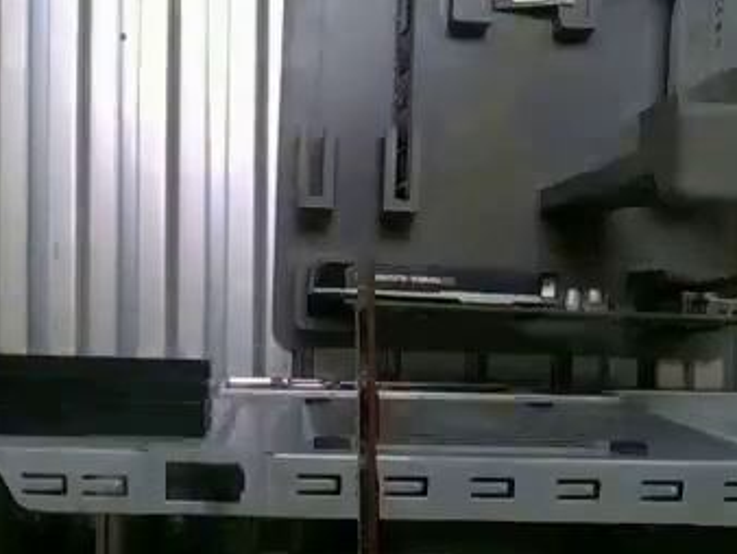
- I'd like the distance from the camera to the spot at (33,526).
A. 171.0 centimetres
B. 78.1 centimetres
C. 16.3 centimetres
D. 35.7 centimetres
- D
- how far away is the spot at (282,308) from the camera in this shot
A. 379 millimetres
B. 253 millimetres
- A
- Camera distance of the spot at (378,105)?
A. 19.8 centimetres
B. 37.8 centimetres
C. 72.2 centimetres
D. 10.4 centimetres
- B
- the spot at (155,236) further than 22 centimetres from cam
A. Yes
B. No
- A
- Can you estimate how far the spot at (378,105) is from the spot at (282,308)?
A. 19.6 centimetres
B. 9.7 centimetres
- B
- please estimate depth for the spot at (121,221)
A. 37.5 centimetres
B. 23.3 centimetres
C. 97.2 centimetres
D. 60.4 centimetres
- A
